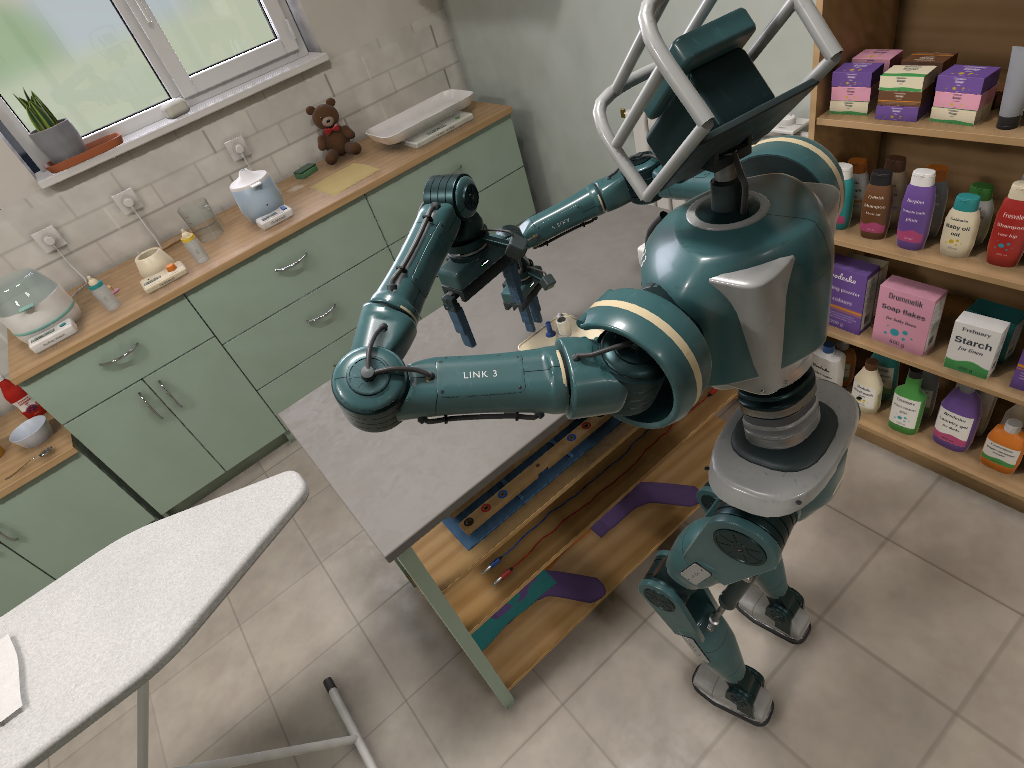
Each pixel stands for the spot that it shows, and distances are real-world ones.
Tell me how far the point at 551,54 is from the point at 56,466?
2.523m

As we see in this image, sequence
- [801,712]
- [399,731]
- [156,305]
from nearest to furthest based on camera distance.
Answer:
[801,712]
[399,731]
[156,305]

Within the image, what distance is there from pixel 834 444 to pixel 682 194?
508 millimetres

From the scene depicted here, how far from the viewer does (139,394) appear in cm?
225.2

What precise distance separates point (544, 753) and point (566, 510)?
24.76 inches

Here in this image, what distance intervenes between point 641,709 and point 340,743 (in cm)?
82.4

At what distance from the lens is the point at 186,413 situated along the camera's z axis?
2.398 m

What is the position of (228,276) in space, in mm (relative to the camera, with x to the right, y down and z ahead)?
(-1084, -411, 2283)

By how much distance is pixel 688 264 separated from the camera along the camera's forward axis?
725mm

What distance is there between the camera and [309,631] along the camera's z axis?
2003 millimetres

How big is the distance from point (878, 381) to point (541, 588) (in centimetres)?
121.4

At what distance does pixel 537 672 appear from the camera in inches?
67.16

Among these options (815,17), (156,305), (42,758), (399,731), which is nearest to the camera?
(815,17)

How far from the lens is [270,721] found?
1809mm

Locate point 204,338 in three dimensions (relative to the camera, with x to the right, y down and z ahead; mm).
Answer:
(-1196, -177, 2322)

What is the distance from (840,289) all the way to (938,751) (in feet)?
3.812

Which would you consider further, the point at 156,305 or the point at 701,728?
the point at 156,305

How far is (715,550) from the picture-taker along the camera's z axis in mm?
997

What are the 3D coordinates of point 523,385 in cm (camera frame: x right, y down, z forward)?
(1.3, 0.2, 69.3)

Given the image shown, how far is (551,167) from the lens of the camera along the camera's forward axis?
2990 millimetres

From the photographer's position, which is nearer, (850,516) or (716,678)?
(716,678)

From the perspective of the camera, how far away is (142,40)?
235.1cm

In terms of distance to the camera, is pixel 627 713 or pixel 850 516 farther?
pixel 850 516
